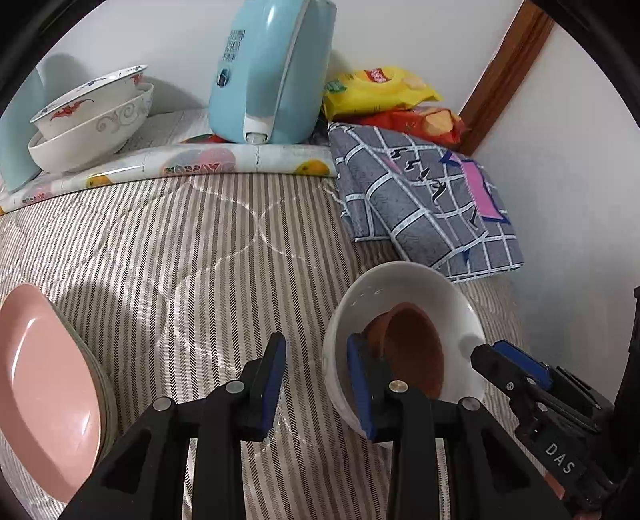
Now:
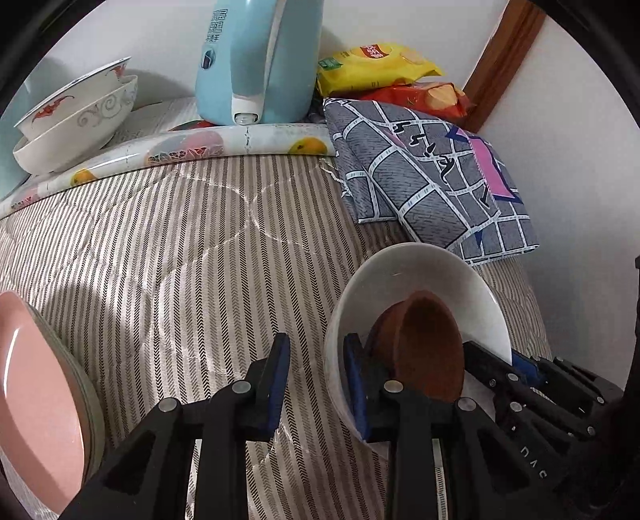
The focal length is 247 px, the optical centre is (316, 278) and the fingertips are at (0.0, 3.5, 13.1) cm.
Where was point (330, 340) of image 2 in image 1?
[328, 344]
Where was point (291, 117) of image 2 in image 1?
[297, 138]
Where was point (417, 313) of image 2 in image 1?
[401, 323]
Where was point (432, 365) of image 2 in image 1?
[415, 367]
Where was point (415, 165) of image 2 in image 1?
[408, 192]
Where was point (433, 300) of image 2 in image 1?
[416, 311]
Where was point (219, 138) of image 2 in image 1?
[232, 155]
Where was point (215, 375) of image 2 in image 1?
[224, 370]
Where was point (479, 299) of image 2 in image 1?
[460, 313]
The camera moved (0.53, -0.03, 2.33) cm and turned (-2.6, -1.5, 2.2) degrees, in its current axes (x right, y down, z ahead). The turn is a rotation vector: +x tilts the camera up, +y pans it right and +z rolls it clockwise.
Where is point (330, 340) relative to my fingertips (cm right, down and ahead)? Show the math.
In image 1: (328, 344)
Lens distortion: small
Corrected for the turn = (328, 344) rotated by (2.6, 1.5, -2.2) degrees = (337, 332)
Parallax in y = 332 − 340 = -8 px, too small to triangulate
Depth ≈ 9.9 cm
Right of the camera = (x − centre x) × depth / focal length = (330 − 316) × 9.9 / 247 = 0.6 cm
Down from the camera = (y − centre y) × depth / focal length = (340 − 278) × 9.9 / 247 = 2.5 cm
Offset = (right, down, depth) − fingertips = (0.6, 2.5, 9.9) − (0.0, 3.5, 13.1) = (0.6, -1.0, -3.2) cm
Between the fingers? maybe
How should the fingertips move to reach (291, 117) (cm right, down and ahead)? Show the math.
In image 1: (297, 138)
Lens distortion: too large to triangulate
Depth ≈ 23.0 cm
Right of the camera ≈ -2.8 cm
Down from the camera ≈ -17.8 cm
Offset = (right, down, depth) − fingertips = (-2.8, -17.8, 23.0) − (0.0, 3.5, 13.1) = (-2.8, -21.3, 9.9) cm
Between the fingers? no
